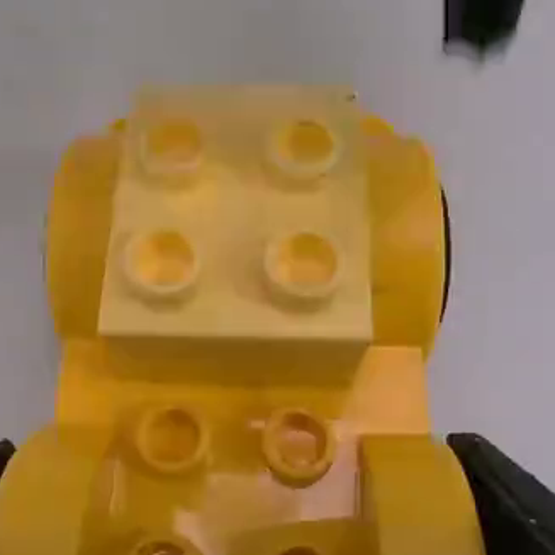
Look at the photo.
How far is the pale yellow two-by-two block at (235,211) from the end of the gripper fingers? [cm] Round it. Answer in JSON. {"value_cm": 4}
